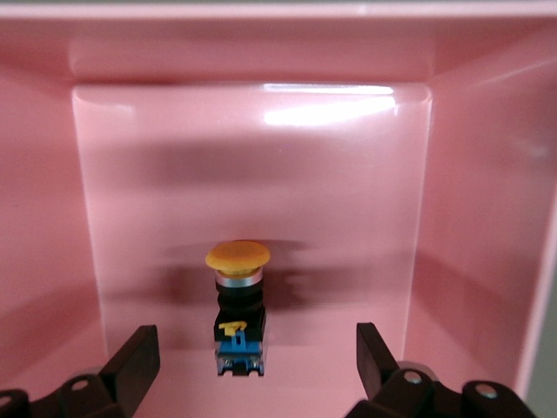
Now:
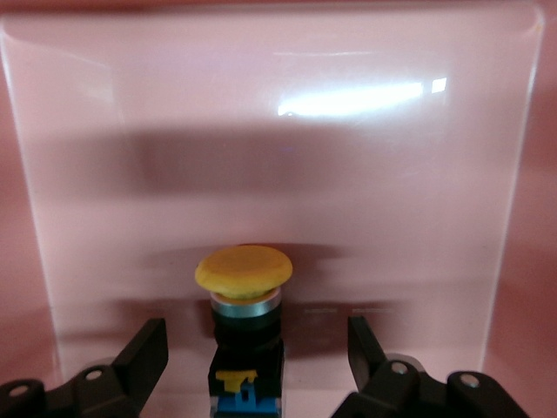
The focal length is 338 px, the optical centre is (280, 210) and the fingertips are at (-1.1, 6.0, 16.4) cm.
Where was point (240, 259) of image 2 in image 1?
[235, 250]
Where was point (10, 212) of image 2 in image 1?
[70, 201]
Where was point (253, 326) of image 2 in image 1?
[243, 293]
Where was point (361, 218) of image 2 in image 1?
[320, 215]
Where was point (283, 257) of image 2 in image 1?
[264, 248]
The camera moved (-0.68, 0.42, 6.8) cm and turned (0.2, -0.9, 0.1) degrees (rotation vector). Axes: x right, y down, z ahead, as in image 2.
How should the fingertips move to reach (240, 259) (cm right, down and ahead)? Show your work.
Same point in image 1: (235, 250)
Lens distortion: small
With the camera's turn undone = (235, 250) rotated by (-0.2, 0.9, -0.1) degrees = (240, 251)
Shift in y = 251 - 259 = -8 px, too small to triangulate
Depth: about 14.7 cm
Right of the camera = (x - centre x) * depth / focal length = (240 - 280) * 14.7 / 338 = -1.7 cm
Down from the camera = (y - centre y) * depth / focal length = (259 - 210) * 14.7 / 338 = 2.1 cm
Offset = (right, down, depth) - fingertips = (-1.7, 2.1, 14.7) - (-1.1, 6.0, 16.4) = (-0.6, -3.9, -1.7) cm
Would the fingertips close on that exact spot? no
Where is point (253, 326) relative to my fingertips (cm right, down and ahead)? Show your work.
Same point in image 1: (243, 293)
Lens distortion: small
With the camera's turn undone = (243, 293) rotated by (-0.2, 0.9, -0.1) degrees = (248, 294)
Shift in y = 294 - 326 = -32 px
Pixels from centre = 294 - 210 = 84 px
Depth = (focal length * move down - pixels from centre * move ahead) / shift = (338 * 0.42 - 84 * 6.8) / (-32) = (141.96 - 571.2) / (-32) = -429.24 / (-32) = 13.4 cm
Right of the camera = (x - centre x) * depth / focal length = (253 - 280) * 13.4 / 338 = -1.1 cm
Down from the camera = (y - centre y) * depth / focal length = (326 - 210) * 13.4 / 338 = 4.6 cm
Offset = (right, down, depth) - fingertips = (-1.1, 4.6, 13.4) - (-1.1, 6.0, 16.4) = (0.0, -1.4, -3.0) cm
Would the fingertips close on that exact spot? maybe
